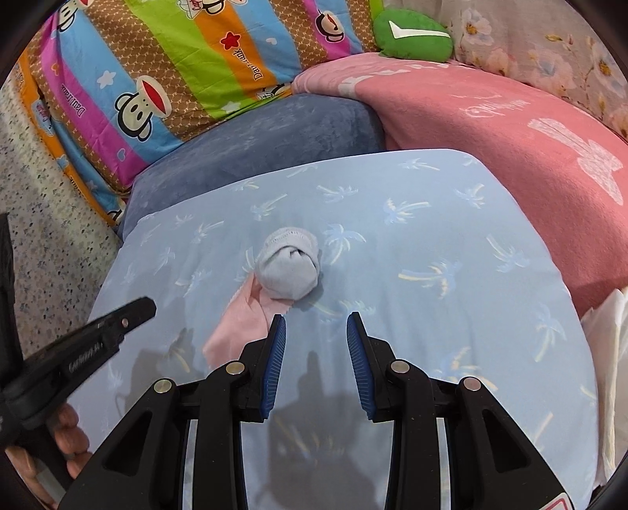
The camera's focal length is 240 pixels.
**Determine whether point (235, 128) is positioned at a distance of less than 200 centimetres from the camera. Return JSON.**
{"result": true}

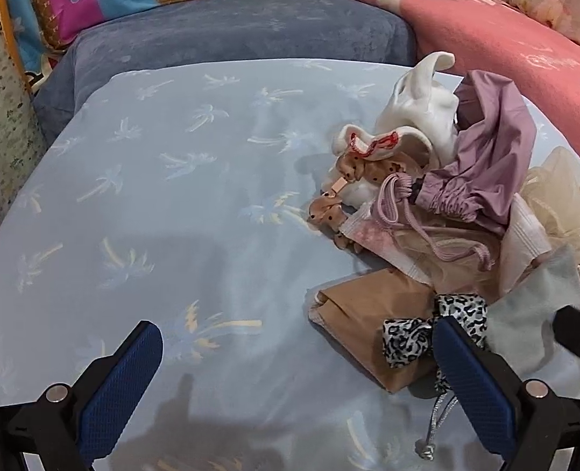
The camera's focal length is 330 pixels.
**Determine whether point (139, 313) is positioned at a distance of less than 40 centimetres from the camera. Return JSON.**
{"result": true}

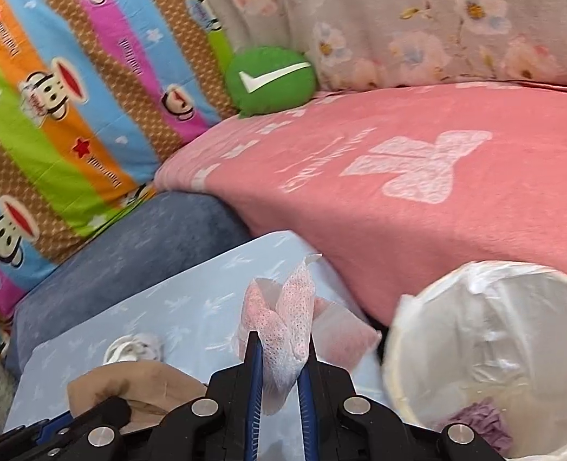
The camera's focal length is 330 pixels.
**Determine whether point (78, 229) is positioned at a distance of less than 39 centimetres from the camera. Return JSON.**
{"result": false}

